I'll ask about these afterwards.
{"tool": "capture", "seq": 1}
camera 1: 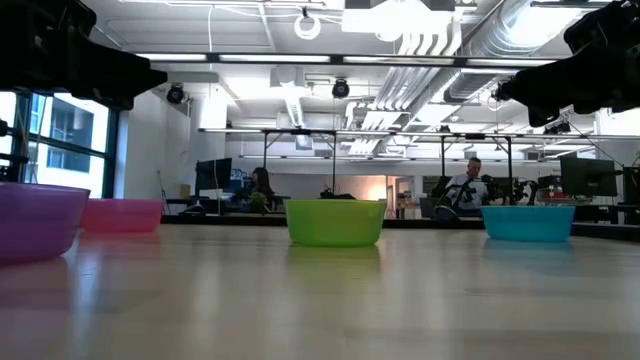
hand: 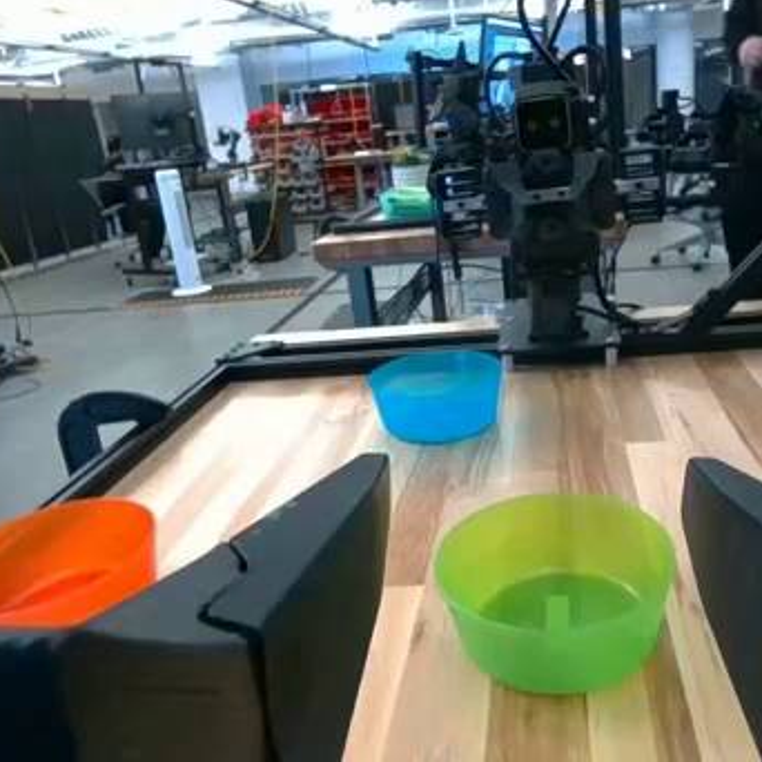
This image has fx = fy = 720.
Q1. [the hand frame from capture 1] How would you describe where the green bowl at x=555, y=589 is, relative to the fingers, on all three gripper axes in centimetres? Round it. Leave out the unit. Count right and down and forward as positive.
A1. [3, 20, 24]

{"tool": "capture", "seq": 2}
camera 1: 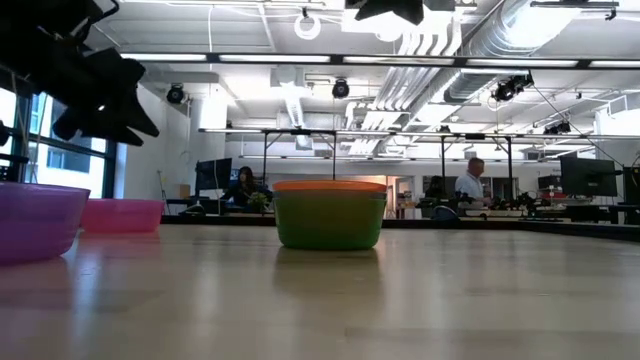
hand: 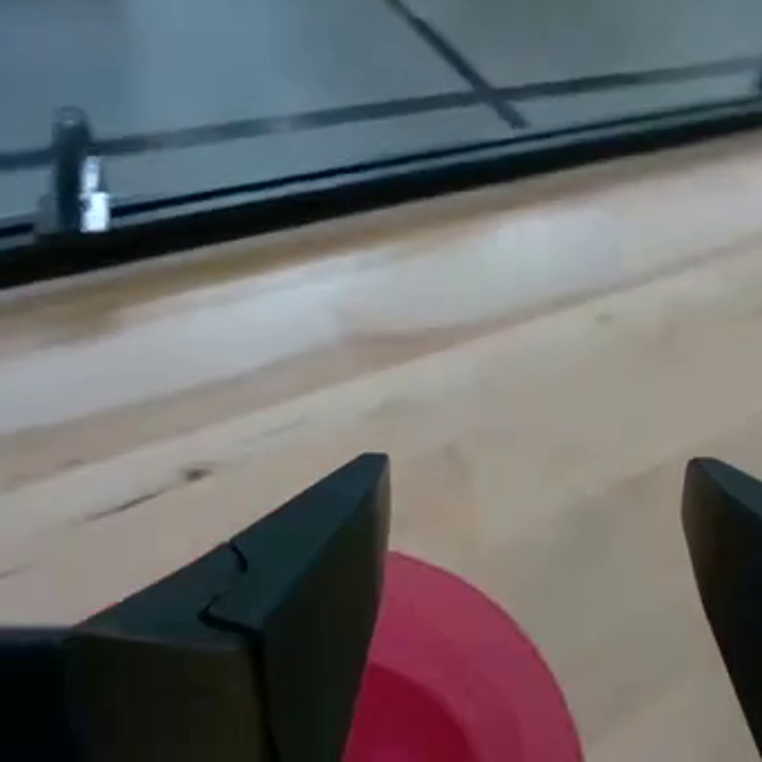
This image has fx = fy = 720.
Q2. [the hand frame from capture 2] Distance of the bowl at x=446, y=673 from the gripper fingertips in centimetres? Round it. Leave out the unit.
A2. 14

